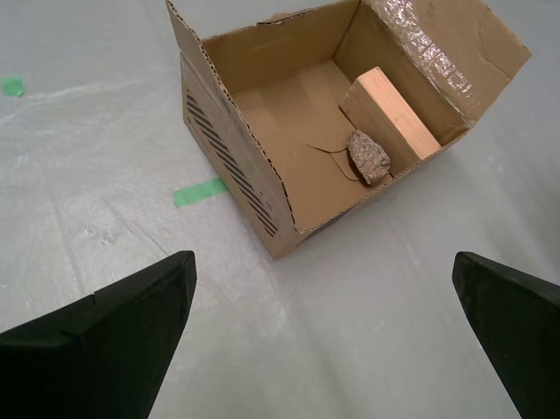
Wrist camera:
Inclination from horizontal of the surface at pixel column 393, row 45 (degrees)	90
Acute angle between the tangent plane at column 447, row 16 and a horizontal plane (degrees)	59
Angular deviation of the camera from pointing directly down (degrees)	23
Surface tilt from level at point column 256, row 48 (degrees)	90
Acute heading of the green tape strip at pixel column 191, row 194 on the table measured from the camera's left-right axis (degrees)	25
